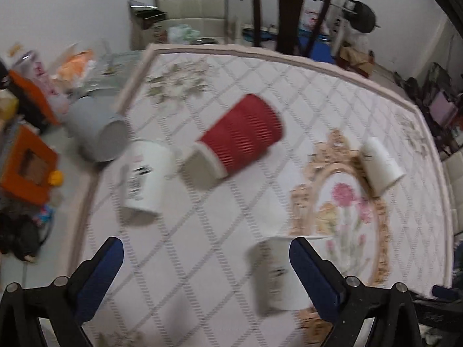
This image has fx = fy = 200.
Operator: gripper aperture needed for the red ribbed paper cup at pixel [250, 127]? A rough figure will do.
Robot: Looks like 82 millimeters.
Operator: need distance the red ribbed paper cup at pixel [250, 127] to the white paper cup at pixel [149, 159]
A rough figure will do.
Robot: Roughly 145 millimeters.
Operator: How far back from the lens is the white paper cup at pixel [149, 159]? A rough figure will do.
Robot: It's roughly 264 millimeters from the lens.
